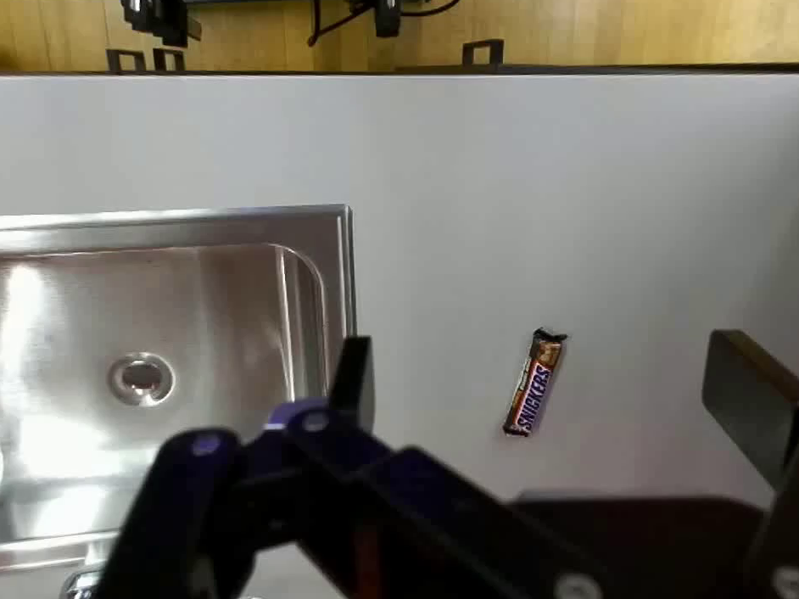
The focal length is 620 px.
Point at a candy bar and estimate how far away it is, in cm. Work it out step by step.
Pixel: (534, 385)
Opposite edges: (518, 435), (552, 332)
Size in the image = sqrt((552 - 518)^2 + (435 - 332)^2) = 108 px
True size ≈ 12.0 cm
Distance from the camera = focal length * true size / size in the image = 620 * 12.0 / 108 = 68.9 cm
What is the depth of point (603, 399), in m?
0.69
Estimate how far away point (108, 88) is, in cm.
50.9
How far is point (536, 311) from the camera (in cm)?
63.7
